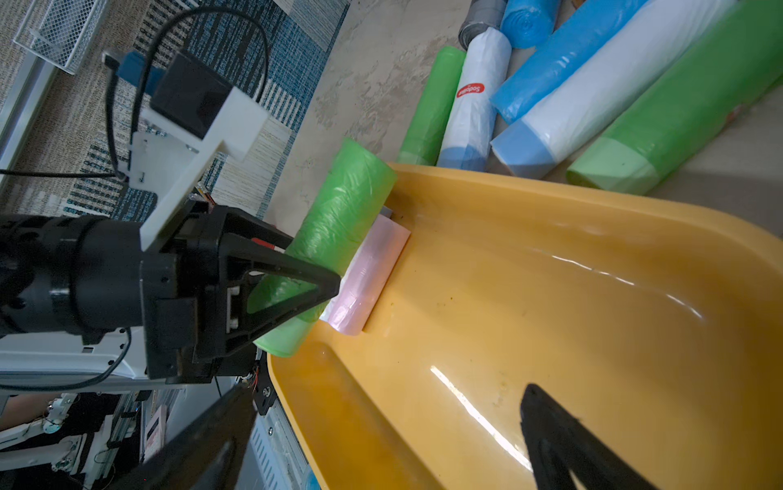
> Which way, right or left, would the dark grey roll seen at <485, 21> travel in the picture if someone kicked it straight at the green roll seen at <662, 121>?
Right.
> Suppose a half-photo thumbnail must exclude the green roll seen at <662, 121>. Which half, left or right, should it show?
Left.
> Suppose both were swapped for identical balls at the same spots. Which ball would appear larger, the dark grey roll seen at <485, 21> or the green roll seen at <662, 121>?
The green roll.
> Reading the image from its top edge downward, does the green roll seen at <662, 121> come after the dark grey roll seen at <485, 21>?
Yes.
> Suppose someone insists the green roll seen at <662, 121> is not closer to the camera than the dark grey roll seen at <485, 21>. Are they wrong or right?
Wrong.
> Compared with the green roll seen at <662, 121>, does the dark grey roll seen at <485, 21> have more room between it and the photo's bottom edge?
Yes.
